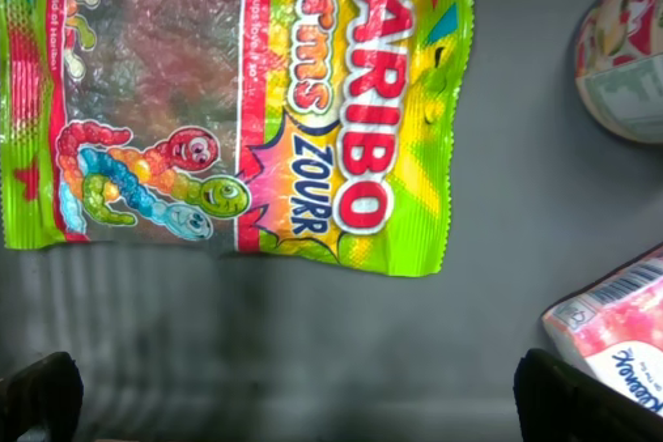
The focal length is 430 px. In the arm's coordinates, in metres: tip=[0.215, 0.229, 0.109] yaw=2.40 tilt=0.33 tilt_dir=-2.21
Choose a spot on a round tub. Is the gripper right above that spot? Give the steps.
Round tub: pixel (654, 55)
Going straight down, the gripper lands at: (306, 280)
Error right in the picture: about 0.101 m
Error up in the picture: about 0.079 m
Picture right, in the arm's axes = (cos(yaw), sin(yaw)) = (cos(2.40), sin(2.40)) = (-0.737, 0.675)
Picture up, in the arm's axes = (-sin(yaw), cos(yaw)) = (-0.675, -0.737)
Move = error right * picture right + error up * picture up = 0.101 * (-0.737, 0.675) + 0.079 * (-0.675, -0.737) = (-0.128, 0.010) m
Target = tip + move = (0.215, 0.229) + (-0.128, 0.010) = (0.087, 0.239) m
Length of the move = sqrt((-0.128)^2 + 0.010^2) = 0.128 m
Lined up (within 0.02 m)? 0.128 >= 0.02, so no
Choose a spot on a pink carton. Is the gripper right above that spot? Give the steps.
Pink carton: pixel (647, 343)
Going straight down, the gripper lands at: (306, 280)
Error right in the picture: about 0.127 m
Error up in the picture: about -0.017 m
Picture right, in the arm's axes = (cos(yaw), sin(yaw)) = (cos(2.40), sin(2.40)) = (-0.737, 0.675)
Picture up, in the arm's axes = (-sin(yaw), cos(yaw)) = (-0.675, -0.737)
Move = error right * picture right + error up * picture up = 0.127 * (-0.737, 0.675) + (-0.017) * (-0.675, -0.737) = (-0.082, 0.098) m
Target = tip + move = (0.215, 0.229) + (-0.082, 0.098) = (0.133, 0.327) m
Length of the move = sqrt((-0.082)^2 + 0.098^2) = 0.128 m
Lined up (within 0.02 m)? 0.128 >= 0.02, so no
